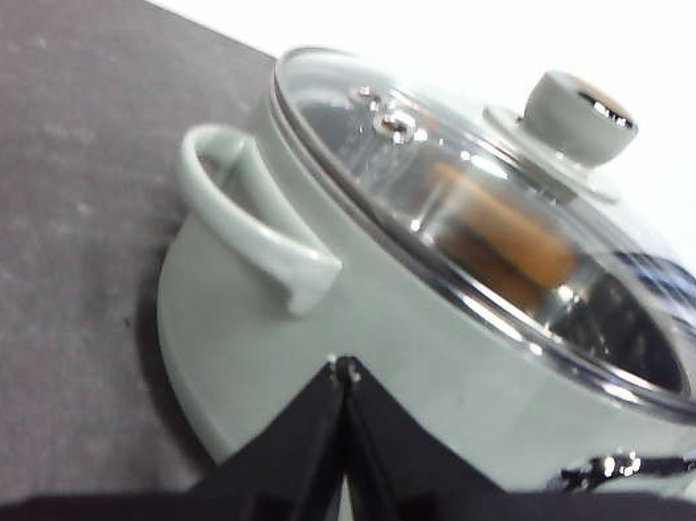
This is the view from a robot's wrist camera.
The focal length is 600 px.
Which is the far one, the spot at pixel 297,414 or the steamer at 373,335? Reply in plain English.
From the camera's viewpoint, the farther of the spot at pixel 297,414 and the steamer at 373,335 is the steamer at 373,335.
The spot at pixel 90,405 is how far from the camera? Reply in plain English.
The spot at pixel 90,405 lies at roughly 24.6 cm from the camera.
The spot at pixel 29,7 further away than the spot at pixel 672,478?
yes
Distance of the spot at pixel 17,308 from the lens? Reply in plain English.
The distance from the camera to the spot at pixel 17,308 is 26.4 cm.
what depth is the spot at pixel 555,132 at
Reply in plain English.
The camera depth at the spot at pixel 555,132 is 24.5 cm.
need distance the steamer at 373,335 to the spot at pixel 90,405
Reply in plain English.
The straight-line distance between the steamer at 373,335 and the spot at pixel 90,405 is 13.5 cm.
